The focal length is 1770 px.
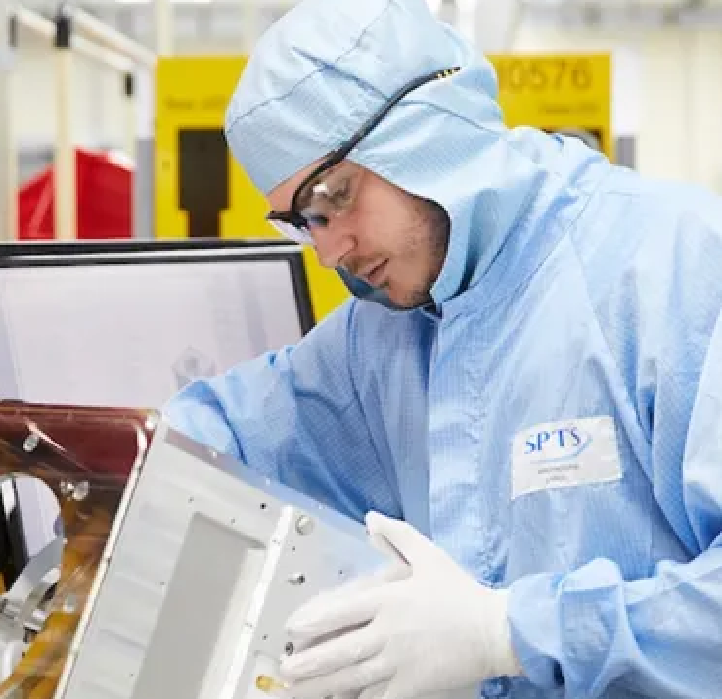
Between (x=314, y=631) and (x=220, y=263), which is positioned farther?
(x=220, y=263)

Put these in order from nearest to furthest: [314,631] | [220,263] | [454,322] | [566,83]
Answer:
[314,631] < [454,322] < [220,263] < [566,83]

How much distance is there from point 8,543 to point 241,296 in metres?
0.53

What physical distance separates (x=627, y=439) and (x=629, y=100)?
82.5 inches

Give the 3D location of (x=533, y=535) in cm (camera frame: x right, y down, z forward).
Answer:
(16, 18, 168)

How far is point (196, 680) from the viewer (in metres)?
1.48

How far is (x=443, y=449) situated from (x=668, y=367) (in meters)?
0.25

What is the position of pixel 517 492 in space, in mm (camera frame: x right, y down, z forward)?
(148, 135, 1682)

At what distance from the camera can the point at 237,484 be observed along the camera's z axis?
1.51 metres

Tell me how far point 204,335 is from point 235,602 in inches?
30.1

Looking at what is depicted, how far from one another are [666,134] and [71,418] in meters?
11.7

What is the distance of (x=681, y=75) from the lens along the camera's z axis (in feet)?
41.9

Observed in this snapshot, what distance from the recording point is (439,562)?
1.56 m

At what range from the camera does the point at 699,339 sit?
1.64m

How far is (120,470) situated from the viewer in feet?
4.96

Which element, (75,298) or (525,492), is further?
(75,298)

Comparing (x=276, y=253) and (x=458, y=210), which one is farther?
(x=276, y=253)

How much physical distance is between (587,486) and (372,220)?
338 millimetres

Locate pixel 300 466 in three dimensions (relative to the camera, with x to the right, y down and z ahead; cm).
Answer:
(-7, 13, 197)

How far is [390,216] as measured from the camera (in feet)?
5.72

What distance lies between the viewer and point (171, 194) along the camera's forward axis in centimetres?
330

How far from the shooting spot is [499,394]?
1731 mm

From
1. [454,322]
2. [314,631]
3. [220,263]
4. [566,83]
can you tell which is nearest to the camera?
[314,631]
